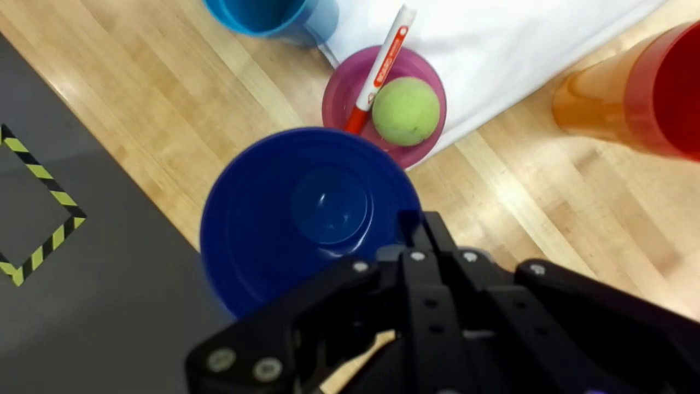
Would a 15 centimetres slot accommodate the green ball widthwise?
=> Yes.
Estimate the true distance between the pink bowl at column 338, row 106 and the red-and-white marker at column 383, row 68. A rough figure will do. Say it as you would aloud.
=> Six centimetres.
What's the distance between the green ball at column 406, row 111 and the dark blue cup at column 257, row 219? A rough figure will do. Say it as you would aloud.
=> Twenty-one centimetres.
